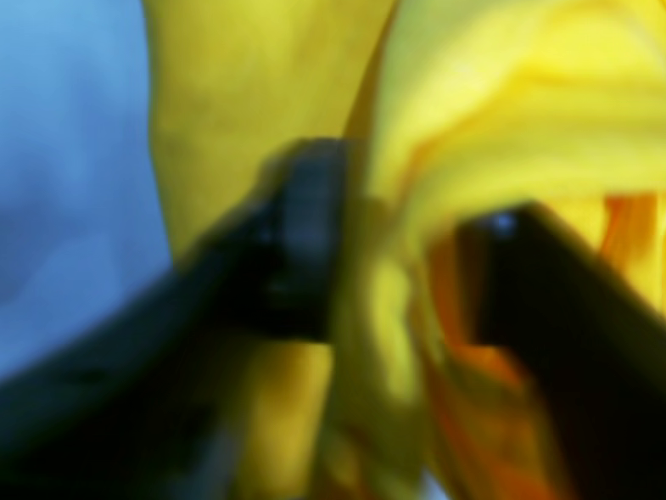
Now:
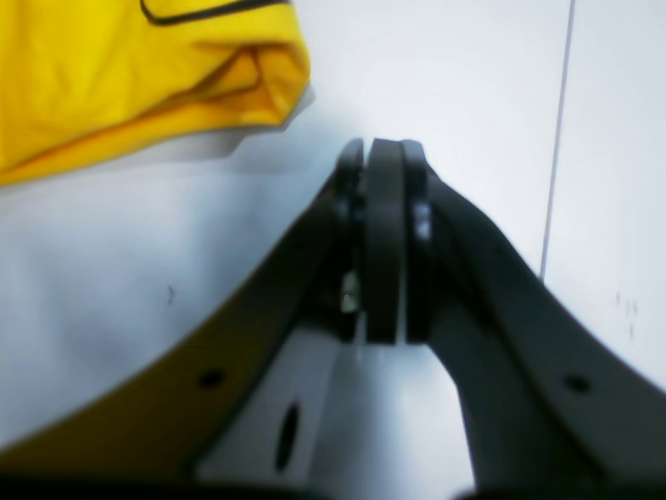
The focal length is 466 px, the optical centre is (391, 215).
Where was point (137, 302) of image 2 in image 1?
out of view
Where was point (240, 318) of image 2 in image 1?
on the gripper
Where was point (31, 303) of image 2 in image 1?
out of view
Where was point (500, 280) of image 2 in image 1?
on the gripper
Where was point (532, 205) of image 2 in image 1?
out of view
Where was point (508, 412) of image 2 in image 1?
on the gripper
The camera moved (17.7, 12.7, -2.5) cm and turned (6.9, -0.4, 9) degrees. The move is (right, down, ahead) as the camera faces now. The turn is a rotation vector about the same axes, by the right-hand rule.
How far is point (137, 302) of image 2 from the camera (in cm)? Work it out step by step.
Match in image 1: out of view, so can't triangulate
Depth ≈ 18.4 cm
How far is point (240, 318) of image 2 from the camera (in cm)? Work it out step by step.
Match in image 1: it moves with the camera, so can't triangulate
Depth ≈ 6.8 cm
